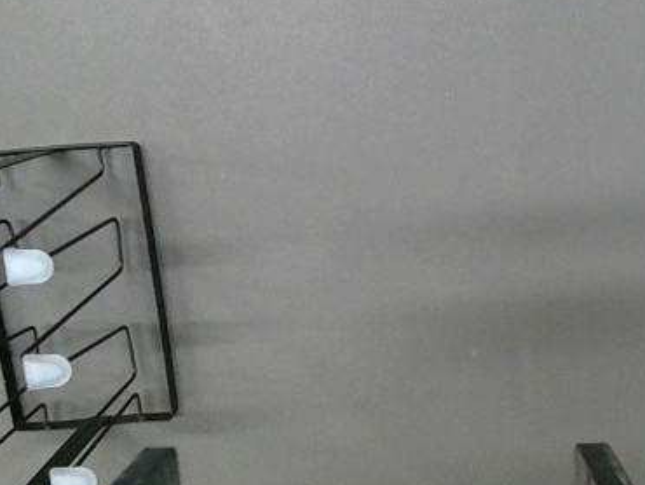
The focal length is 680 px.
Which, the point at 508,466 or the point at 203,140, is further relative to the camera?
the point at 508,466

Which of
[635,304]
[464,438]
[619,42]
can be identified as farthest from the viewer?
[464,438]

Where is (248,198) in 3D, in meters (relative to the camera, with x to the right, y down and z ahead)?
(-0.054, -0.034, 0.526)

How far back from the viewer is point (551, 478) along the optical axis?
21.92 inches

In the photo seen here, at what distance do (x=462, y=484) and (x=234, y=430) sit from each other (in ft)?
0.650

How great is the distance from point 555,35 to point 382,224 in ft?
0.619

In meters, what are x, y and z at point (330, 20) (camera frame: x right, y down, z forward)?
(0.007, -0.159, 0.485)

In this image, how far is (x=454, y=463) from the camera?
56.4 cm

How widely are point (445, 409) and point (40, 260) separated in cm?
32.4

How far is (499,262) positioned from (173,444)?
31.1 cm

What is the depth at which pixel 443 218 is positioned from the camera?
1.679ft

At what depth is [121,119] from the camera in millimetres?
523

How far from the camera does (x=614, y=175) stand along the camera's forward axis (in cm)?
48.7

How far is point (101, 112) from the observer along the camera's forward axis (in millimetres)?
523

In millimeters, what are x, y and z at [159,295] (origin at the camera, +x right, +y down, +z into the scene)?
(-125, 42, 554)

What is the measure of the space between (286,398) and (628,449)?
11.45 inches

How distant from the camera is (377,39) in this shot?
0.484 meters

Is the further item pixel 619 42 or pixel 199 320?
pixel 199 320

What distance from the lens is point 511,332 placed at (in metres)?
0.528

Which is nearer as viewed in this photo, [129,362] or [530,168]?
[530,168]

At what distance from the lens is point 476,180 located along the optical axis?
19.73 inches

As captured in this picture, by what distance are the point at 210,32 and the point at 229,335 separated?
0.233m

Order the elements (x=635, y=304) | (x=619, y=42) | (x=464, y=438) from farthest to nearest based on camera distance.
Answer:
(x=464, y=438)
(x=635, y=304)
(x=619, y=42)
